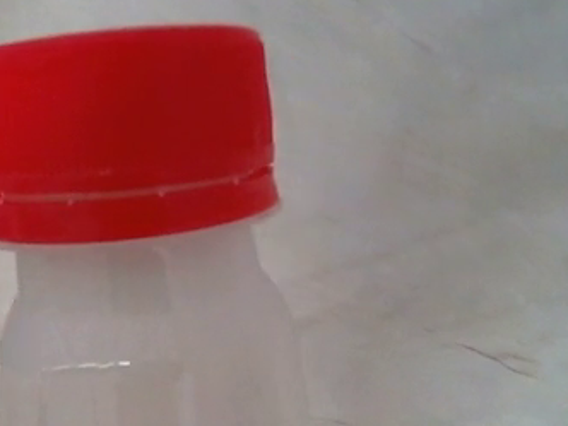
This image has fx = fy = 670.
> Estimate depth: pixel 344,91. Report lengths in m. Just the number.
0.174
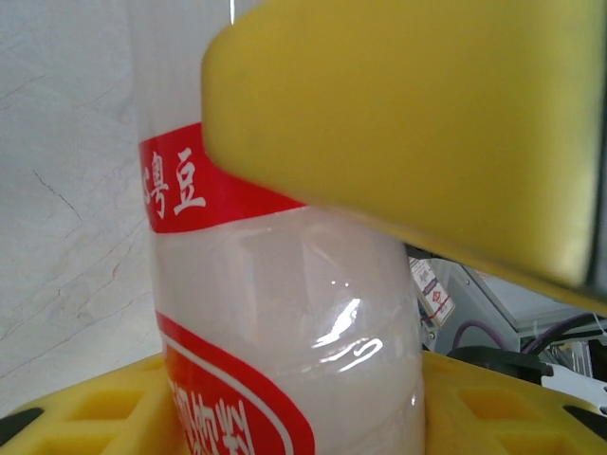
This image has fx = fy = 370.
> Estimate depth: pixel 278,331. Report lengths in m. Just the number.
0.054
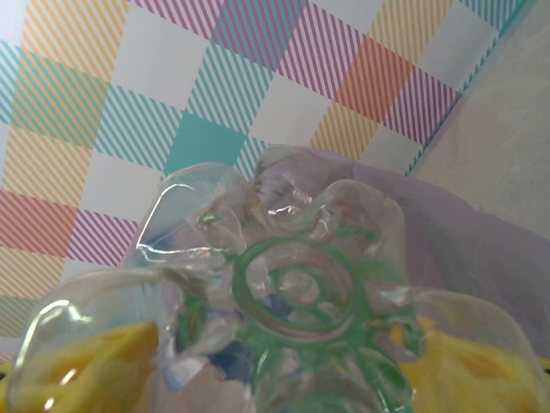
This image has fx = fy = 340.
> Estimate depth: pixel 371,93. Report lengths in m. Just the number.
0.462
